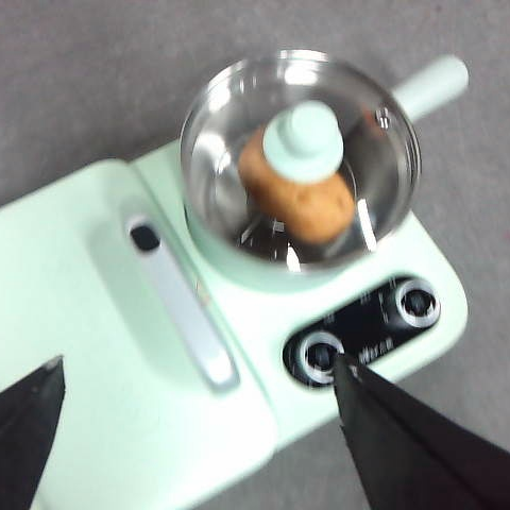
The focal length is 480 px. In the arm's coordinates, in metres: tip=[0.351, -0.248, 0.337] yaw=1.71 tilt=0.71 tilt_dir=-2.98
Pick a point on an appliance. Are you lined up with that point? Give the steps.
Appliance: pixel (119, 352)
Where the gripper would land if lowered vertically: (209, 409)
Offset right in the picture ≈ -0.062 m
Offset up in the picture ≈ 0.038 m
Picture right, in the arm's axes = (cos(yaw), sin(yaw)) = (cos(1.71), sin(1.71)) = (-0.139, 0.990)
Picture up, in the arm's axes = (-sin(yaw), cos(yaw)) = (-0.990, -0.139)
Move = offset right × picture right + offset up × picture up = -0.062 × (-0.139, 0.990) + 0.038 × (-0.990, -0.139) = (-0.029, -0.067) m
New position = tip + move = (0.351, -0.248) + (-0.029, -0.067) = (0.322, -0.315) m
Distance to move = √((-0.029)² + (-0.067)²) = 0.073 m
Lined up (within 0.02 m)? 0.073 ≥ 0.02, so no
